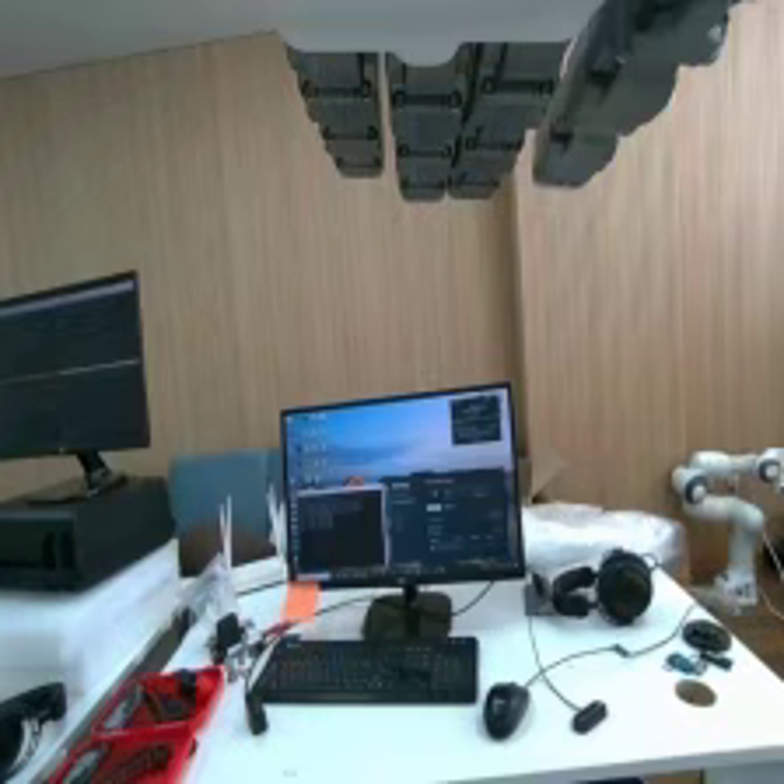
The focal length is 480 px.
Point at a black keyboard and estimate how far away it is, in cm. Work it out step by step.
Pixel: (299, 670)
Endpoints: (264, 670), (474, 670)
Size in pixels = 474 - 264 = 210 px
True size ≈ 42.6 cm
Depth = focal length · true size / size in pixels = 480 · 42.6 / 210 = 97.4 cm
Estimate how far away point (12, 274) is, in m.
2.871
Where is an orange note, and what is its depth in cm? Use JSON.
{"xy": [302, 596], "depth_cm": 110.2}
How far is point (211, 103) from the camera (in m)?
2.790
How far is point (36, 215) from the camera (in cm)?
285.8
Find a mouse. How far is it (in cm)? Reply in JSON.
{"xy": [505, 705], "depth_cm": 78.6}
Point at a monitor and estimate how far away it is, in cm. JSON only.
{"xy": [71, 362], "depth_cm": 119.3}
